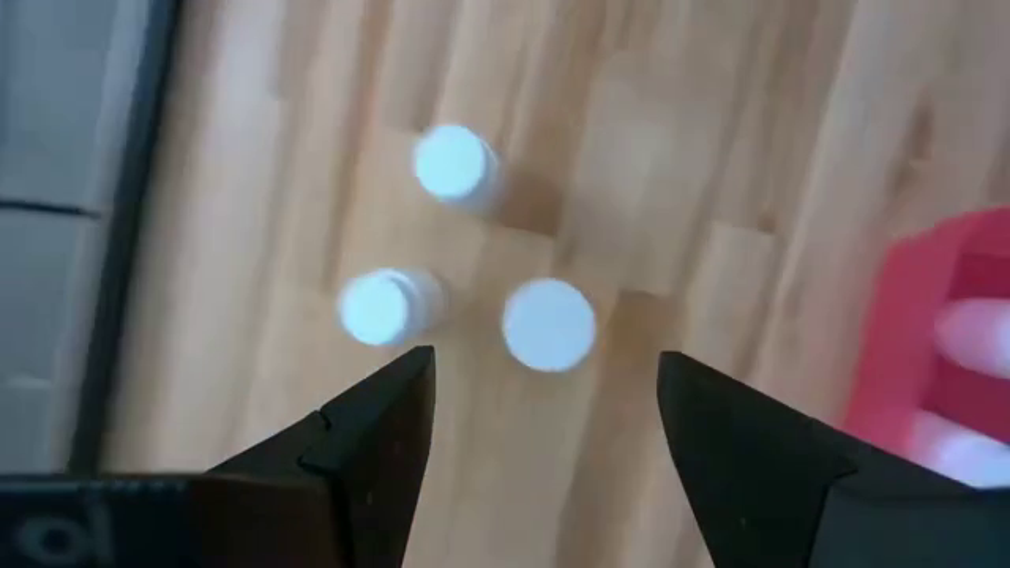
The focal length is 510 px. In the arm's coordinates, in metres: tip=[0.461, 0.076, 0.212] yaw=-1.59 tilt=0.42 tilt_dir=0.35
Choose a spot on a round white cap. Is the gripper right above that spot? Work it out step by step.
Round white cap: pixel (548, 321)
Spot straight below the gripper: (578, 341)
Gap right in the image ≈ -0.014 m
Gap up in the image ≈ 0.010 m
Image right, in the arm's axes = (cos(yaw), sin(yaw)) = (cos(-1.59), sin(-1.59)) = (-0.019, -1.000)
Image up, in the arm's axes = (-sin(yaw), cos(yaw)) = (1.000, -0.019)
Move = gap right × image right + gap up × image up = -0.014 × (-0.019, -1.000) + 0.010 × (1.000, -0.019) = (0.010, 0.014) m
Goal = tip + move = (0.461, 0.076) + (0.010, 0.014) = (0.471, 0.090) m
Length of the move = √(0.010² + 0.014²) = 0.017 m
Lined up (within 0.02 m)? 0.017 < 0.02, so yes
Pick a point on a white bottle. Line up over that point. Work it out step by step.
White bottle: pixel (395, 300)
Spot straight below the gripper: (578, 341)
Gap right in the image ≈ -0.089 m
Gap up in the image ≈ 0.020 m
Image right, in the arm's axes = (cos(yaw), sin(yaw)) = (cos(-1.59), sin(-1.59)) = (-0.019, -1.000)
Image up, in the arm's axes = (-sin(yaw), cos(yaw)) = (1.000, -0.019)
Move = gap right × image right + gap up × image up = -0.089 × (-0.019, -1.000) + 0.020 × (1.000, -0.019) = (0.022, 0.089) m
Goal = tip + move = (0.461, 0.076) + (0.022, 0.089) = (0.483, 0.165) m
Length of the move = √(0.022² + 0.089²) = 0.092 m
Lined up before the move (within 0.02 m)? 0.092 ≥ 0.02, so no
